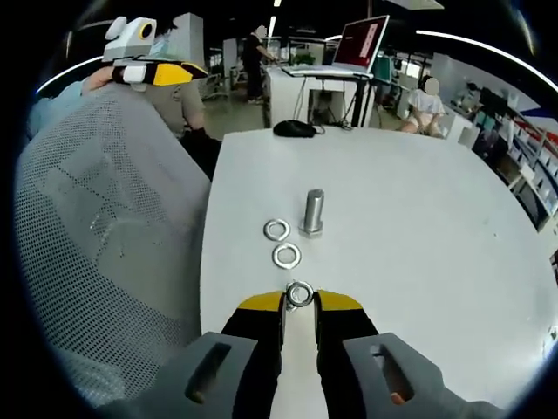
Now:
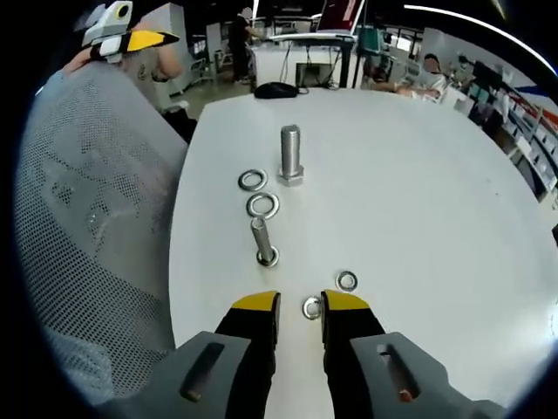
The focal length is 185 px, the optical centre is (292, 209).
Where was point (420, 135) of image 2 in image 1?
[427, 181]
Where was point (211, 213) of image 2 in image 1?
[239, 258]
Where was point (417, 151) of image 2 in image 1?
[422, 200]
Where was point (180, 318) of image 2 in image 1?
hidden
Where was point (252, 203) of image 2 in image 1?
[277, 253]
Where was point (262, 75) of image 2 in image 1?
[277, 100]
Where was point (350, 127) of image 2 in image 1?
[364, 175]
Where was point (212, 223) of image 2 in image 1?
[240, 268]
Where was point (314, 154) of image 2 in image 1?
[331, 205]
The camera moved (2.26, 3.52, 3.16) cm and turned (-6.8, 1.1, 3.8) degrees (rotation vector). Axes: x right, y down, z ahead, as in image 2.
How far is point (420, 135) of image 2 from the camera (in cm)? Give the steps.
Match in image 1: (427, 181)
Lens distortion: too large to triangulate
Depth ≈ 31.6 cm
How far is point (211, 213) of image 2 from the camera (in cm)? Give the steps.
Match in image 1: (239, 258)
Lens distortion: too large to triangulate
Depth ≈ 19.1 cm
